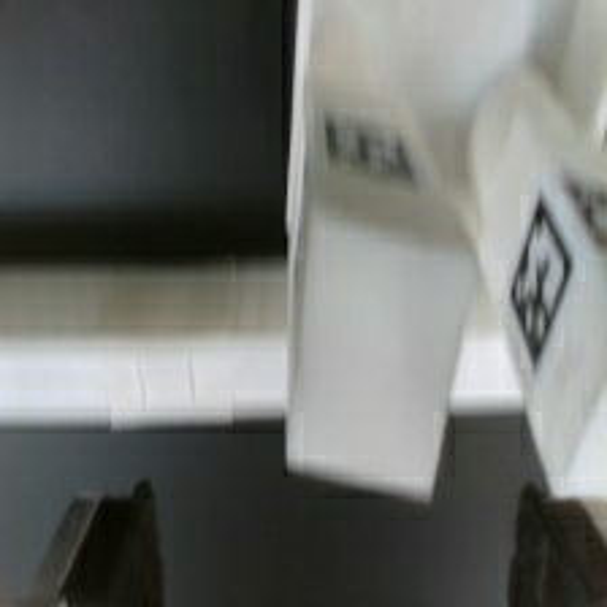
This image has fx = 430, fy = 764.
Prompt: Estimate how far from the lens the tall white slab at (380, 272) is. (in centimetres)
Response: about 7.6 cm

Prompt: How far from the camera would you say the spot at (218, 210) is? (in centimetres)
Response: about 18.0 cm

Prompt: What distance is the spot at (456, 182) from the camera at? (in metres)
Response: about 0.173 m

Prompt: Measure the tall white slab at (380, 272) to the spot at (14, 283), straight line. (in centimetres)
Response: about 16.8 cm

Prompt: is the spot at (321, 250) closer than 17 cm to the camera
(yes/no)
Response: yes

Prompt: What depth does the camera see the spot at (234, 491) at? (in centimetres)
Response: about 23.3 cm

